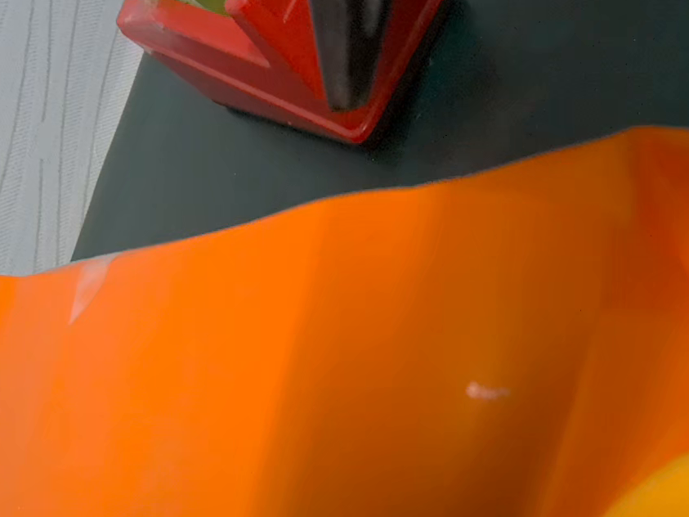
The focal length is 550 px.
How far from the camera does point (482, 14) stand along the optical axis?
0.189m

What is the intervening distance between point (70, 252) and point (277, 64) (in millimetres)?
340

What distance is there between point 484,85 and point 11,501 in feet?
0.558

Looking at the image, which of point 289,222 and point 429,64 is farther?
point 429,64

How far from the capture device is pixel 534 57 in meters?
0.166

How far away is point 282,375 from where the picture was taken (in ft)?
0.259

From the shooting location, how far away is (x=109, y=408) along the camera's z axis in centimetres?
10.8

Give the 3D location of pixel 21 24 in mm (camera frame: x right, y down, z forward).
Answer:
(-251, -167, 426)

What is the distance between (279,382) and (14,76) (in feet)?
1.460

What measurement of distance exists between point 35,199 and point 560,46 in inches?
15.96

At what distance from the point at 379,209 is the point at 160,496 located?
5.7cm

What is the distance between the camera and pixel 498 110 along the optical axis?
0.168 meters

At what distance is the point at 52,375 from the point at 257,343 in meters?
0.081

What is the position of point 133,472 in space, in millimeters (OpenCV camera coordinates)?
(-38, 36, 94)

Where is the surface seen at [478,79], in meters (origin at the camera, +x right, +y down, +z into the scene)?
(0.040, -0.051, 0.179)

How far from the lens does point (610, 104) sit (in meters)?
0.143

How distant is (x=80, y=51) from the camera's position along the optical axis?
456 mm

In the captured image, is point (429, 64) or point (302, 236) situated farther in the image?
point (429, 64)

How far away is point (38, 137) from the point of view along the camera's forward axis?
16.95 inches

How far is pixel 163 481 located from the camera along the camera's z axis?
8.8cm
